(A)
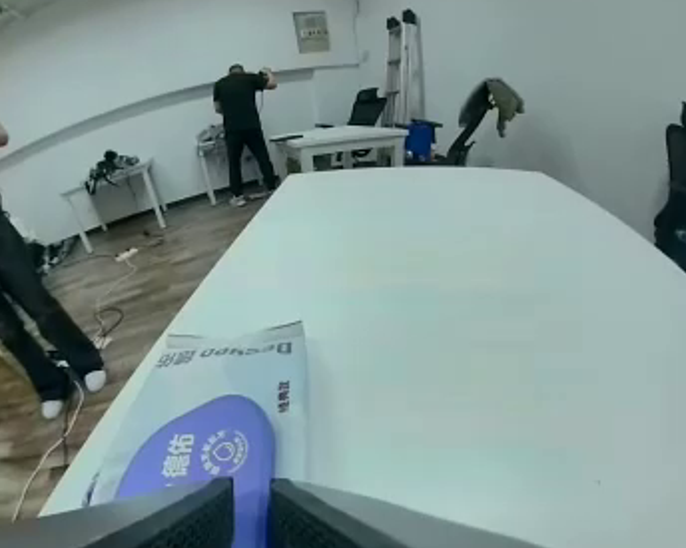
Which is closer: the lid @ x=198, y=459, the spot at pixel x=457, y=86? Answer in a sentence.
Measured from the camera, the closer of the lid @ x=198, y=459 and the spot at pixel x=457, y=86 is the lid @ x=198, y=459.

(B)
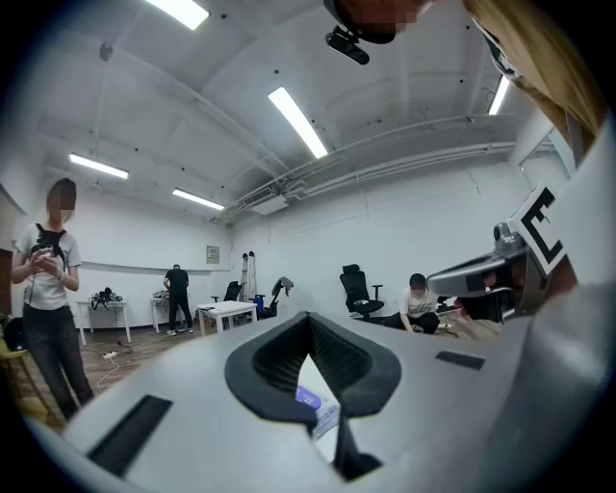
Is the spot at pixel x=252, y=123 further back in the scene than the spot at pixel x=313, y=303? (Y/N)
N.

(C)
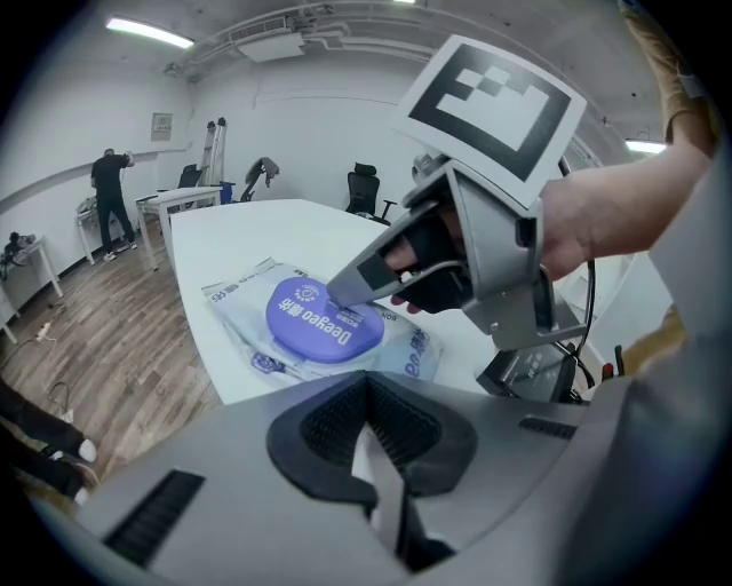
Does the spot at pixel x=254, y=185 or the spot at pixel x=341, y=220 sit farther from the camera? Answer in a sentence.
Out of the spot at pixel x=254, y=185 and the spot at pixel x=341, y=220, the one further from the camera is the spot at pixel x=254, y=185.

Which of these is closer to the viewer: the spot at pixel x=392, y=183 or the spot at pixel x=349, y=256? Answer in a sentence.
Of the two, the spot at pixel x=392, y=183 and the spot at pixel x=349, y=256, the one nearest the camera is the spot at pixel x=349, y=256.

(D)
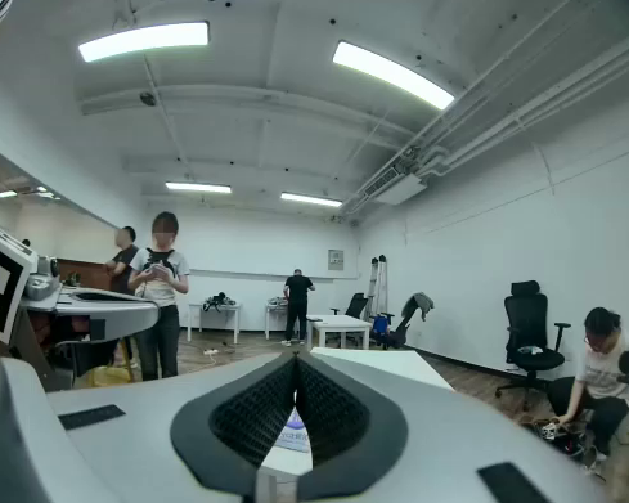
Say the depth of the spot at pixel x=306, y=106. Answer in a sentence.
The scene depth at the spot at pixel x=306, y=106 is 231.9 cm.

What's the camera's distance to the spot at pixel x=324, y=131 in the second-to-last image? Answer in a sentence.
The scene depth at the spot at pixel x=324, y=131 in the second-to-last image is 197.5 cm.

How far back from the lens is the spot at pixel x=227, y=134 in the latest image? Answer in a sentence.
The distance from the camera to the spot at pixel x=227, y=134 in the latest image is 259.7 cm.

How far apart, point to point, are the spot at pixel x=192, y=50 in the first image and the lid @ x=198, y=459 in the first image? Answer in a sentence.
In the real scene, the spot at pixel x=192, y=50 in the first image and the lid @ x=198, y=459 in the first image are separated by 423.3 cm, point to point.

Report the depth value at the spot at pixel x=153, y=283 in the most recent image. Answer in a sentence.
The range from the camera to the spot at pixel x=153, y=283 in the most recent image is 113.6 cm.

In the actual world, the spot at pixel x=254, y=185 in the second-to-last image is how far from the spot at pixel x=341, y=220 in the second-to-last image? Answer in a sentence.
Taking depth into account, the spot at pixel x=254, y=185 in the second-to-last image and the spot at pixel x=341, y=220 in the second-to-last image are 308.5 cm apart.

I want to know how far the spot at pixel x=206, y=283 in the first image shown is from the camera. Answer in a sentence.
The distance between the lens and the spot at pixel x=206, y=283 in the first image shown is 28.9 cm.

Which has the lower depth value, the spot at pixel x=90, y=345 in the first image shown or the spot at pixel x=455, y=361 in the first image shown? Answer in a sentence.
In the comparison between the spot at pixel x=90, y=345 in the first image shown and the spot at pixel x=455, y=361 in the first image shown, the closer to the camera is the spot at pixel x=455, y=361 in the first image shown.

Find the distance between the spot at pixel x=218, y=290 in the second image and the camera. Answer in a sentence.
The spot at pixel x=218, y=290 in the second image is at a depth of 398.4 cm.

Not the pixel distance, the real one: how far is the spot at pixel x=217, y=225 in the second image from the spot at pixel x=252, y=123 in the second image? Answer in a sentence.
The real-world distance between the spot at pixel x=217, y=225 in the second image and the spot at pixel x=252, y=123 in the second image is approximately 339.3 cm.

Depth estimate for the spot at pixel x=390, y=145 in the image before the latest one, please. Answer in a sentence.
From where the picture was taken, the spot at pixel x=390, y=145 in the image before the latest one is about 203.2 cm away.

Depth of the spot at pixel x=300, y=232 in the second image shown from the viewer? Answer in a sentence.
The spot at pixel x=300, y=232 in the second image shown appears at a camera distance of 354.0 cm.

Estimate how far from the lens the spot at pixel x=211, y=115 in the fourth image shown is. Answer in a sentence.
The distance from the camera to the spot at pixel x=211, y=115 in the fourth image shown is 220.9 cm.

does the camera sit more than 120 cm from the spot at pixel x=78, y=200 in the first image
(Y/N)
Y.

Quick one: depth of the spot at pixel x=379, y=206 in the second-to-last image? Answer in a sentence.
The z-distance from the camera to the spot at pixel x=379, y=206 in the second-to-last image is 253.7 cm.

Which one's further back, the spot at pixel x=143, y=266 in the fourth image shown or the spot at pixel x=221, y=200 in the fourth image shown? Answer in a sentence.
Of the spot at pixel x=143, y=266 in the fourth image shown and the spot at pixel x=221, y=200 in the fourth image shown, the one farther from the camera is the spot at pixel x=221, y=200 in the fourth image shown.

